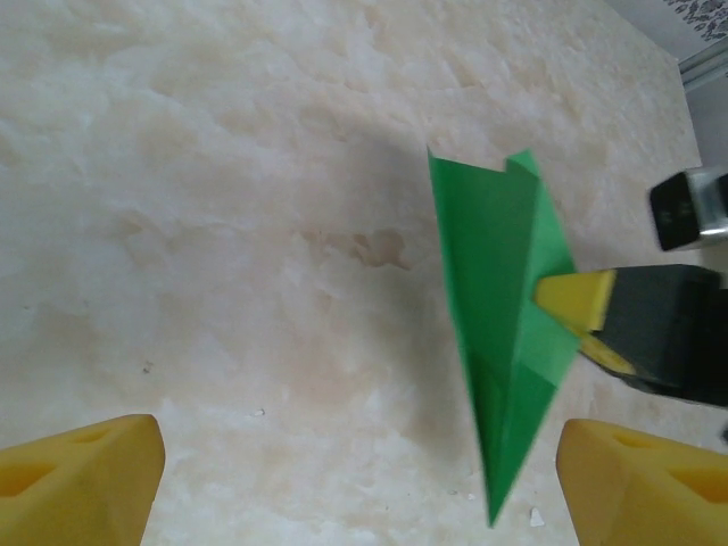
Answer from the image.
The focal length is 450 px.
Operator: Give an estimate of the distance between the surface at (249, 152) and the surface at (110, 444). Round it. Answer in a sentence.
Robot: Measured in 3D, the distance from the surface at (249, 152) to the surface at (110, 444) is 21 cm.
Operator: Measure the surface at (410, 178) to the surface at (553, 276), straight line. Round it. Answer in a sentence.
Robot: The real-world distance between the surface at (410, 178) and the surface at (553, 276) is approximately 13 cm.
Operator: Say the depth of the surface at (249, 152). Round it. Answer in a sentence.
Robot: From the viewpoint of this photo, the surface at (249, 152) is 26 cm away.
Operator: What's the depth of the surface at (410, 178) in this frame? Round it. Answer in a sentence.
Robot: The range from the camera to the surface at (410, 178) is 32 cm.
